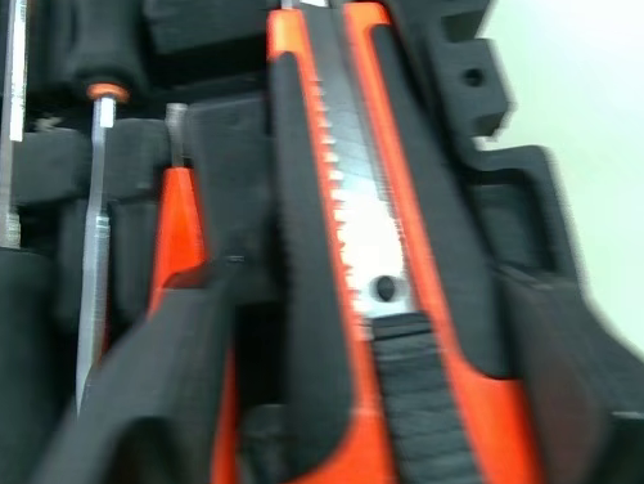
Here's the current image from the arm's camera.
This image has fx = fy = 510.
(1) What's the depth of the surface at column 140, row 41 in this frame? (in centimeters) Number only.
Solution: 13.8
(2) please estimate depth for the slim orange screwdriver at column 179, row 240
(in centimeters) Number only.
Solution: 11.4
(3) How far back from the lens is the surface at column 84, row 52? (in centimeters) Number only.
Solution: 13.1
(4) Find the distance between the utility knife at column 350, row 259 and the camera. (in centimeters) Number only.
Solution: 9.6
